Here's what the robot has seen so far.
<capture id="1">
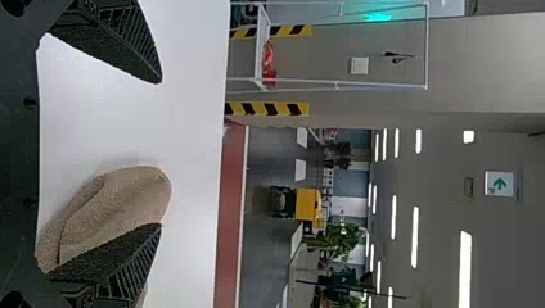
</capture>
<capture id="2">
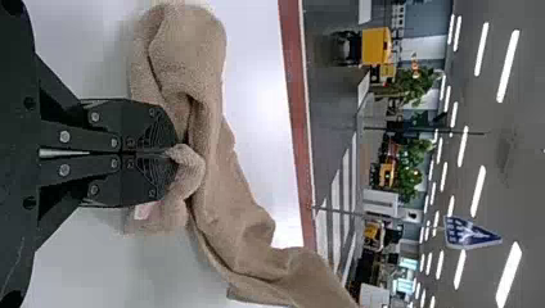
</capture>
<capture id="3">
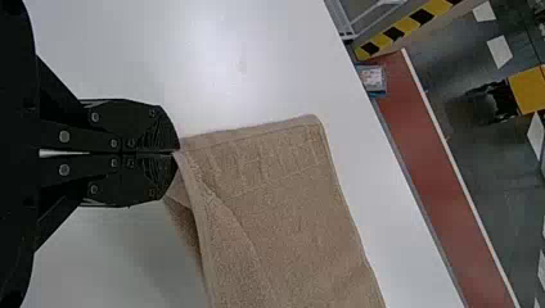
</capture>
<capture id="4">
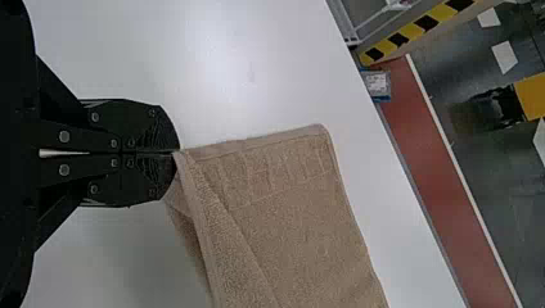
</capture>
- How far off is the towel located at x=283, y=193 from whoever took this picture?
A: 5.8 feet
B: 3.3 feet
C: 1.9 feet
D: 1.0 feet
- D
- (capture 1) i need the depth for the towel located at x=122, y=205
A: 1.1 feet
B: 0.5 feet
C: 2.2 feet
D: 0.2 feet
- A
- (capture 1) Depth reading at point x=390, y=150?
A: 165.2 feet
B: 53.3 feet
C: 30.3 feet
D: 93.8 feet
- C
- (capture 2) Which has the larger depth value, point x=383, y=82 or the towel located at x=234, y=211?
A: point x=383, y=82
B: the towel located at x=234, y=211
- A
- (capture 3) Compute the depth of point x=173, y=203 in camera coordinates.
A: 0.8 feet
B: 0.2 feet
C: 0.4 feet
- A
